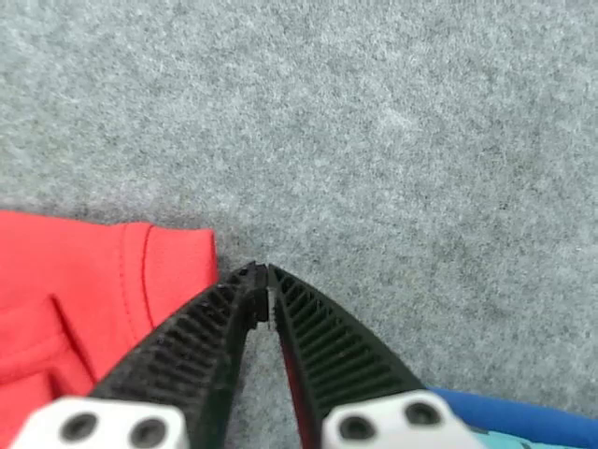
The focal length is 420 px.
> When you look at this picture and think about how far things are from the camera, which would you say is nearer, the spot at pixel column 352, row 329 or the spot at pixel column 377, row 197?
The spot at pixel column 352, row 329.
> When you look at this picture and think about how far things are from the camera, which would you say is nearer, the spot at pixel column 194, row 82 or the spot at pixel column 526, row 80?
The spot at pixel column 194, row 82.
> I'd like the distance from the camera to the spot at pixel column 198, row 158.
About 6.1 inches.
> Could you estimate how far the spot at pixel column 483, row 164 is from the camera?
About 6.9 inches.
